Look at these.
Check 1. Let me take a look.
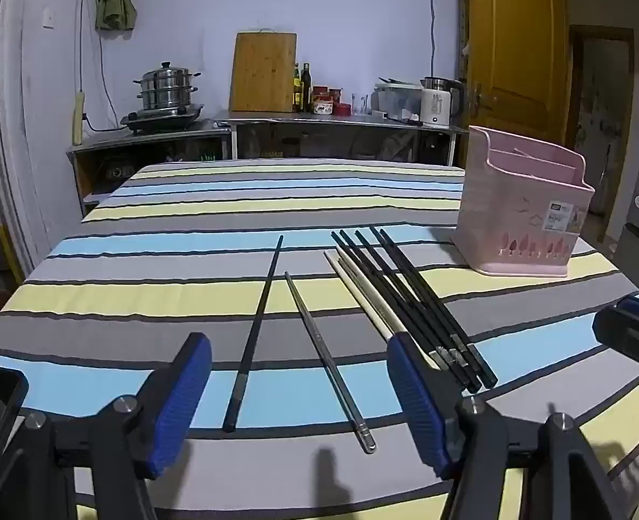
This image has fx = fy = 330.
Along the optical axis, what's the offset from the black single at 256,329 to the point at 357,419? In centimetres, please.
-6.2 centimetres

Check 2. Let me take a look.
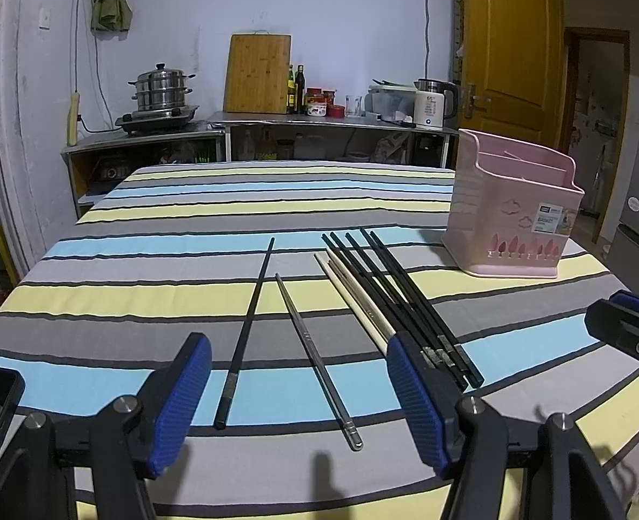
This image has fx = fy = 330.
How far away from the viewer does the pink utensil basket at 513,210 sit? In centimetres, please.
28.6 centimetres

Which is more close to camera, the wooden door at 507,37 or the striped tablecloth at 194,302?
the striped tablecloth

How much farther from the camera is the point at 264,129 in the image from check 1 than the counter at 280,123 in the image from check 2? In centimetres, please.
27.6 centimetres

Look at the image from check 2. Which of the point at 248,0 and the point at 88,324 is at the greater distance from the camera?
the point at 248,0

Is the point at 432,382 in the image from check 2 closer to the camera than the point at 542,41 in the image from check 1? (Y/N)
Y

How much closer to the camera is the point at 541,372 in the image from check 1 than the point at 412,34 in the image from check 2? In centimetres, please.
129.3 centimetres

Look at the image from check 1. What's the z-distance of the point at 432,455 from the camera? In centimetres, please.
6.5 centimetres

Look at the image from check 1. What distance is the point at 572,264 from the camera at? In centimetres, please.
34.3 centimetres

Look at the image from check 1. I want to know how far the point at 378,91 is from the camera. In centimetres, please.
152.3 centimetres

